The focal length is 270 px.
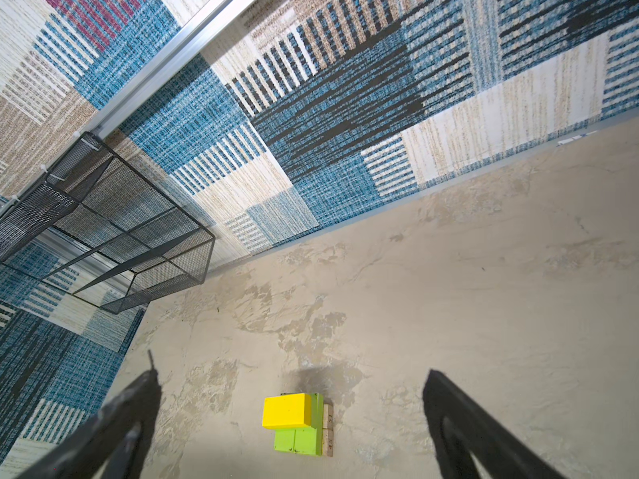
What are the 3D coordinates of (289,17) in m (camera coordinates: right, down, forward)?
(-0.041, -0.277, 0.354)

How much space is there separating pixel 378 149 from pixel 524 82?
0.688ft

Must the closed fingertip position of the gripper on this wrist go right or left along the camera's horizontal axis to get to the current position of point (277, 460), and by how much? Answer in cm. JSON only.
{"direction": "left", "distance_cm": 4.6}

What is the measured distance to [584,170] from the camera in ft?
1.29

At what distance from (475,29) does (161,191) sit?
1.834 ft

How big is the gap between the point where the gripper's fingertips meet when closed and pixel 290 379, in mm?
352

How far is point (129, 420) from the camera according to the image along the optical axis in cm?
7.2

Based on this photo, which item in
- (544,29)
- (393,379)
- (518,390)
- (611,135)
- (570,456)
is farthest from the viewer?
(611,135)

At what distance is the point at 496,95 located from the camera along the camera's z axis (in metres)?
0.42

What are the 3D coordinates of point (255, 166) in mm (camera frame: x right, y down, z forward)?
(-126, -133, 512)

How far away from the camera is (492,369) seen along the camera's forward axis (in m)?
0.31

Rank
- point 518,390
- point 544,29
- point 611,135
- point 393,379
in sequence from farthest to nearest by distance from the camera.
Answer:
point 611,135
point 544,29
point 393,379
point 518,390

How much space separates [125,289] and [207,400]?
19.23 inches

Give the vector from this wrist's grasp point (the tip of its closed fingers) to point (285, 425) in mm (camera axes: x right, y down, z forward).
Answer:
(-30, 152, 218)

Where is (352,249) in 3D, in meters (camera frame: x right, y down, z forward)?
(0.058, 0.016, 0.506)

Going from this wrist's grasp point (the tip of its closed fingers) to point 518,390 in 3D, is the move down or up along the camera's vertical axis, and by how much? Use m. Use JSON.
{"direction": "down", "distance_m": 0.091}

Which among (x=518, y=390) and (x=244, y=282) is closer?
(x=518, y=390)

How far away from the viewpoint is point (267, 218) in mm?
598

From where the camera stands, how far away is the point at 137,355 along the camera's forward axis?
0.64 metres

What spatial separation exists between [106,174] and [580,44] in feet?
2.60

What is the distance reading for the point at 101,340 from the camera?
69.7 cm

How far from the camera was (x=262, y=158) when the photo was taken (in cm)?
49.9

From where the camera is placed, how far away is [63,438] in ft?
1.88

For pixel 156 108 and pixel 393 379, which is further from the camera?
pixel 156 108

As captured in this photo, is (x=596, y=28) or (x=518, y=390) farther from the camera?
(x=596, y=28)

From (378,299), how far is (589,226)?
0.26m

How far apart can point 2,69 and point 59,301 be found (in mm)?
513
